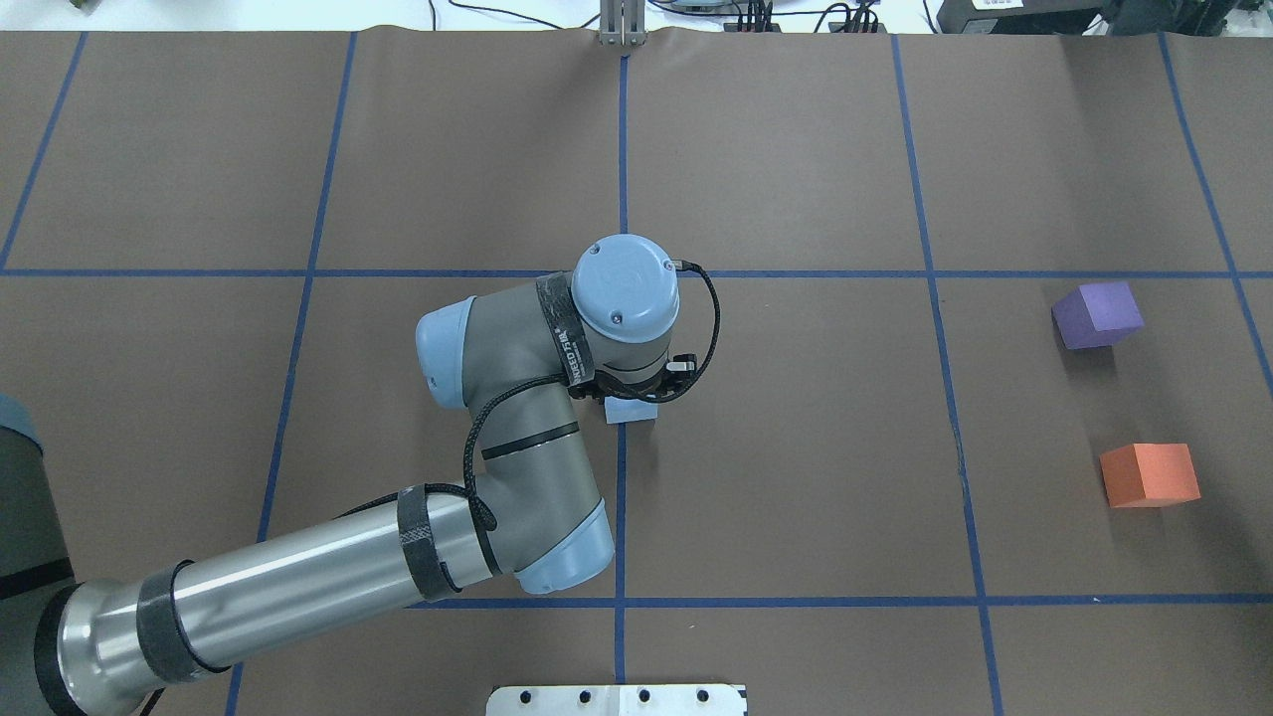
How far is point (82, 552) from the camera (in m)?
0.76
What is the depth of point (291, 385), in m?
0.84
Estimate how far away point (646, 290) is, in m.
0.48
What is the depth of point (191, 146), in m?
0.96
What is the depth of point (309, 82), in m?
1.00
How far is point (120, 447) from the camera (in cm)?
81.0
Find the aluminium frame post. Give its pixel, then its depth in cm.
(622, 23), 99.1 cm
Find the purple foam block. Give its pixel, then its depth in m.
(1102, 314), 0.820 m
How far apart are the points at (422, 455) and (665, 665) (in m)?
0.36
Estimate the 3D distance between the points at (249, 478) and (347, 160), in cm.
43.9
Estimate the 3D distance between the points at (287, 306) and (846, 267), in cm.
71.5
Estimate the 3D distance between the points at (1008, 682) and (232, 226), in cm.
108.0
